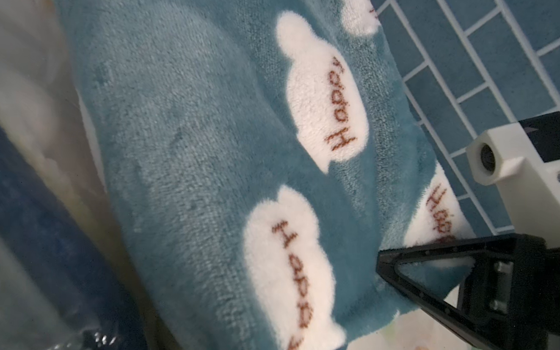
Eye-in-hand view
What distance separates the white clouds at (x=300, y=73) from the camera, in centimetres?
16.0cm
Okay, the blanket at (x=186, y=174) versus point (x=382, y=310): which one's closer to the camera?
the blanket at (x=186, y=174)
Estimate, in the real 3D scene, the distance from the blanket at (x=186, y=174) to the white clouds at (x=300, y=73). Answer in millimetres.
95mm
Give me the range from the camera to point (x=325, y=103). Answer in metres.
0.163m
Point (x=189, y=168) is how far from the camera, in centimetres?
9.3cm
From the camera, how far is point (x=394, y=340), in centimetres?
25.1cm
